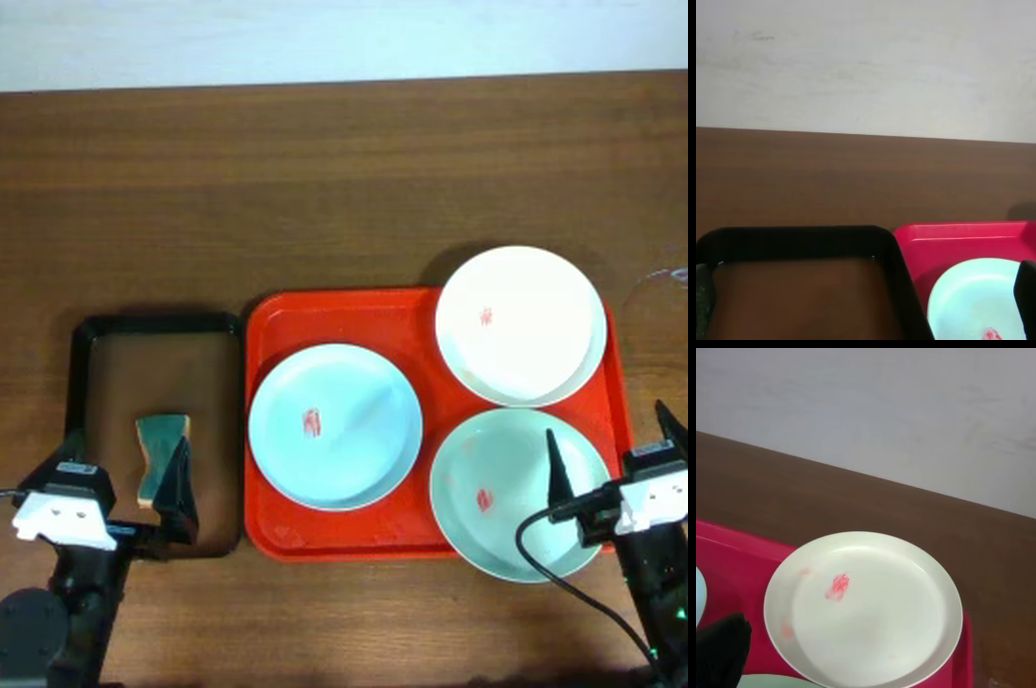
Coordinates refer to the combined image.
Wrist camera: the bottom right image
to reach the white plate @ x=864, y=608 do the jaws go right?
no

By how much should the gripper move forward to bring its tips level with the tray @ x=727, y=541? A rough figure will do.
25 cm

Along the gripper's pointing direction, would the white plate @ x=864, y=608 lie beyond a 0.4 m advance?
no

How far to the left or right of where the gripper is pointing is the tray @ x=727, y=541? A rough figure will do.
left 20 cm

